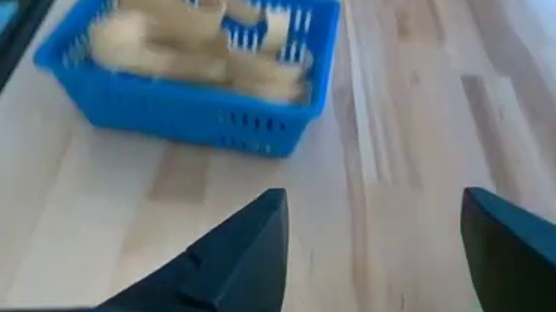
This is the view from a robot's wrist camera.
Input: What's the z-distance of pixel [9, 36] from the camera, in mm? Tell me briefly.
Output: Estimated at 357 mm.
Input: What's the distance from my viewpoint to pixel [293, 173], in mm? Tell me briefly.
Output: Roughly 301 mm.
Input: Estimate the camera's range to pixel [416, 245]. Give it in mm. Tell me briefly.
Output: It's roughly 275 mm from the lens.
